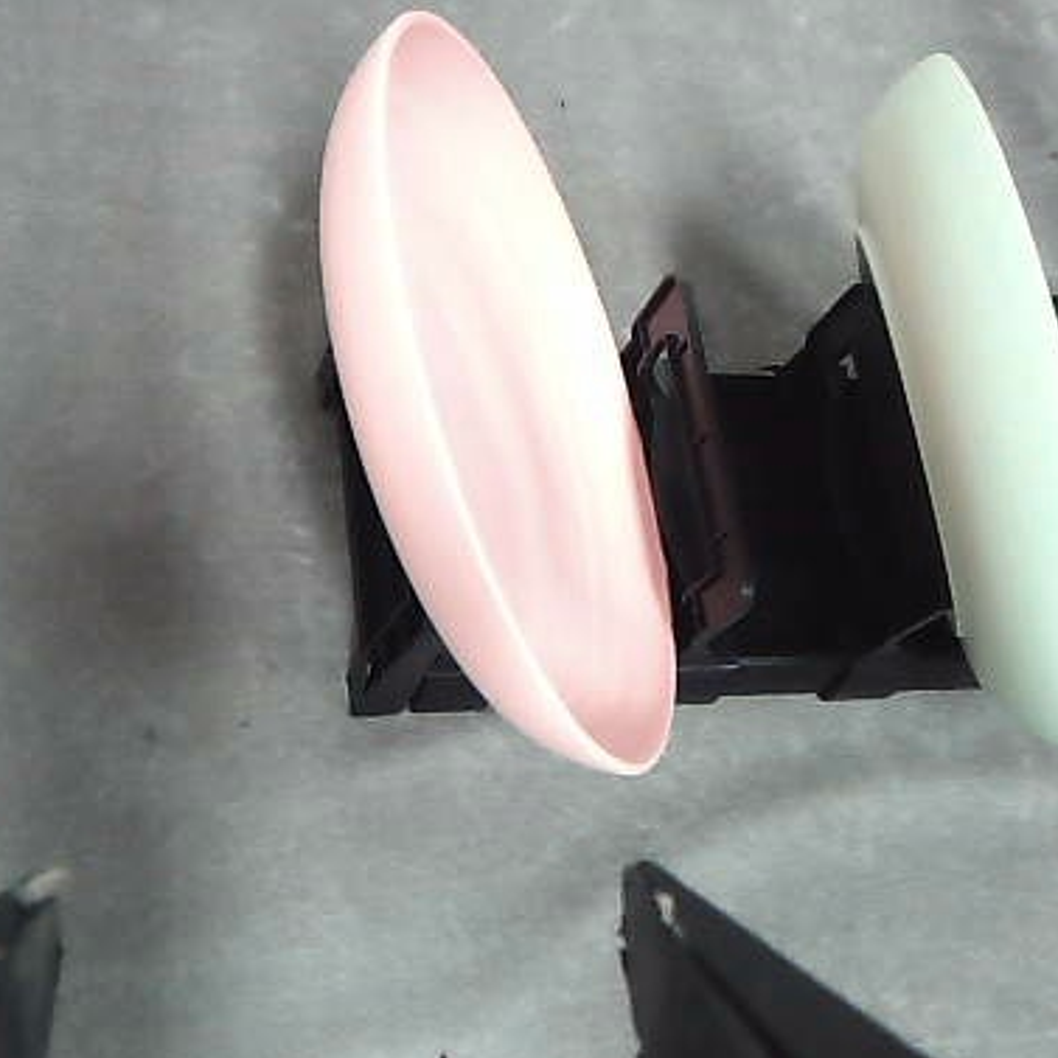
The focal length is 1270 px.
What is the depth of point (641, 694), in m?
0.356
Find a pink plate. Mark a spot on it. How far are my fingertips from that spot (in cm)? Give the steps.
Where the fingertips would meet: pixel (353, 908), depth ≈ 12.3 cm
Pink plate: pixel (470, 332), depth ≈ 35.3 cm
Ahead = object depth − fingertip depth = 35.3 − 12.3 = 23.0 cm
Right of the fingertips ≈ 3.4 cm
Down from the fingertips ≈ -10.4 cm
Distance = √(ahead² + right² + down²) = √(23.0² + 3.4² + (-10.4)²) = 25.5 cm
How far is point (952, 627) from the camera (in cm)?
38.8
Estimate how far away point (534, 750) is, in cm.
40.1
